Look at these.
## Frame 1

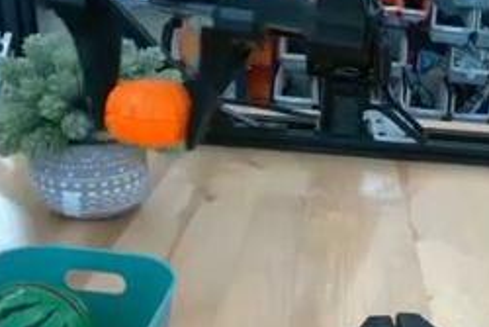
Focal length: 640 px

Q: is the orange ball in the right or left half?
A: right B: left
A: B
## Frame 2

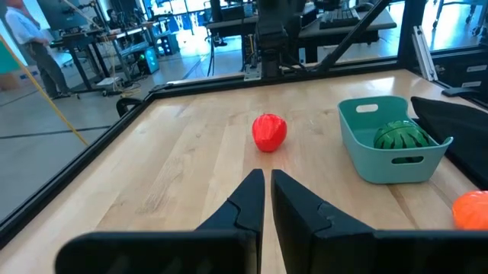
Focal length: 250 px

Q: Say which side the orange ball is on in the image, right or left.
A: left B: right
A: B
